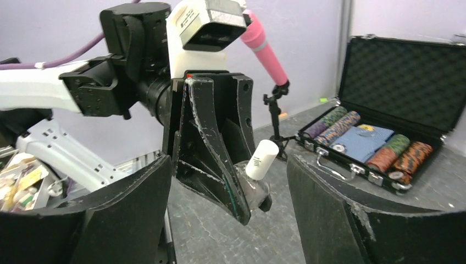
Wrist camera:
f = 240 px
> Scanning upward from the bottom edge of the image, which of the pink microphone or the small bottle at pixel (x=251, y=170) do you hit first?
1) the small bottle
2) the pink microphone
1
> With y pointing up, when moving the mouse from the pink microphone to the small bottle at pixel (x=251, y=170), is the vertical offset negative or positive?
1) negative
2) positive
1
